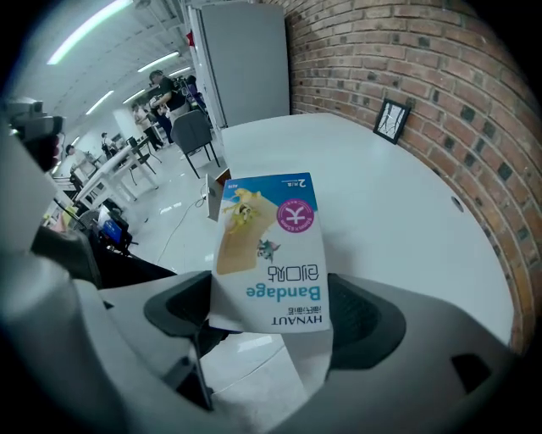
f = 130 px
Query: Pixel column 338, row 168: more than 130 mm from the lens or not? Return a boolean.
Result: true
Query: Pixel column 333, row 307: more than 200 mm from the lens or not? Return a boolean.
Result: false
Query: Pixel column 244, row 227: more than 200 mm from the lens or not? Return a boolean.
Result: false
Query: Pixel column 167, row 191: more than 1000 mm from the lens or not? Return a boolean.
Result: true
